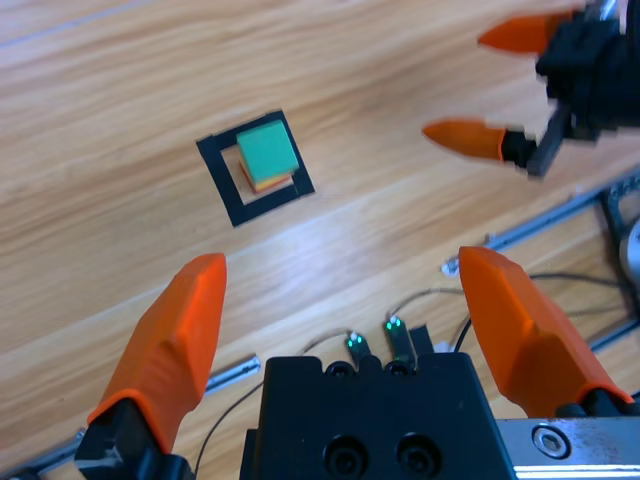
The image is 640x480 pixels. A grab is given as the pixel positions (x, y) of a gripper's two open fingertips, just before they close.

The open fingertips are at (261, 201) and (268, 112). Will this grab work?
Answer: Yes

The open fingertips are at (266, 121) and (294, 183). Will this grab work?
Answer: Yes

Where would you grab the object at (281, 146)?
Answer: [[233, 170], [297, 146]]

